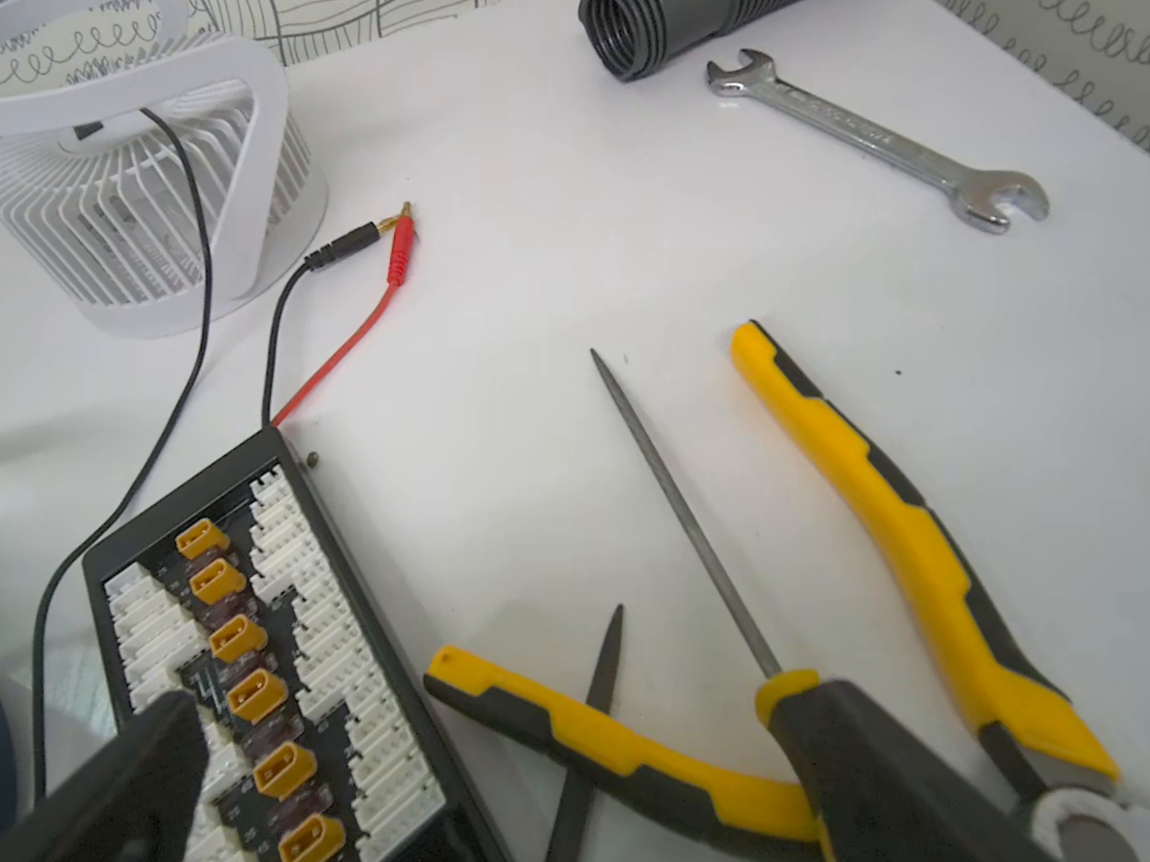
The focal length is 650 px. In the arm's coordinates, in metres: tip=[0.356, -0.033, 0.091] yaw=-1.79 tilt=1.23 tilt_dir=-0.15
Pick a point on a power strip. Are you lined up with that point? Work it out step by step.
Power strip: at (345, 847)
Spot straight below the gripper: (569, 834)
Error right in the picture: about -0.052 m
Error up in the picture: about -0.003 m
Picture right, in the arm's axes = (cos(yaw), sin(yaw)) = (cos(-1.79), sin(-1.79)) = (-0.217, -0.976)
Picture up, in the arm's axes = (-sin(yaw), cos(yaw)) = (0.976, -0.217)
Move = error right * picture right + error up * picture up = -0.052 * (-0.217, -0.976) + (-0.003) * (0.976, -0.217) = (0.008, 0.051) m
New position = tip + move = (0.356, -0.033) + (0.008, 0.051) = (0.364, 0.018) m
Distance to move = sqrt(0.008^2 + 0.051^2) = 0.052 m
Lined up (within 0.02 m)? 0.052 >= 0.02, so no
